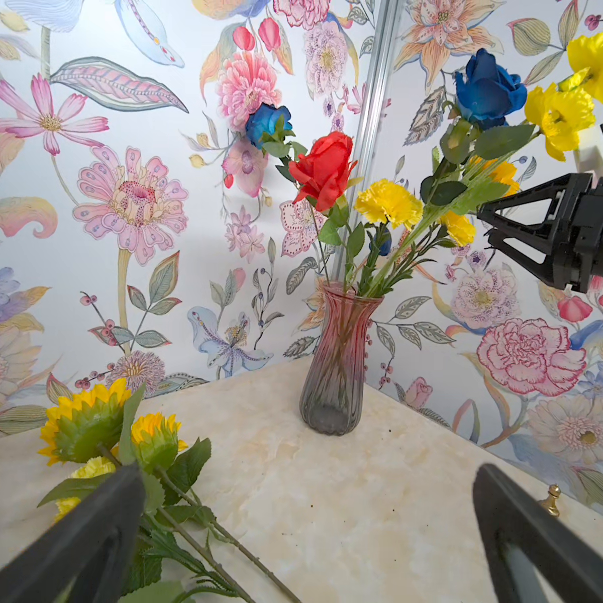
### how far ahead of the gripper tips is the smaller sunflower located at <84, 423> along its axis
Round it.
I'd say 17 centimetres.

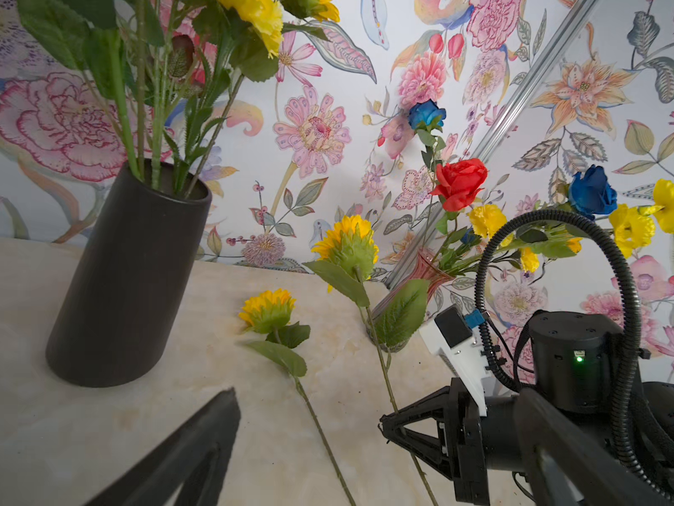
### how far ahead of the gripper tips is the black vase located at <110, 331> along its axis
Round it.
I'd say 14 centimetres.

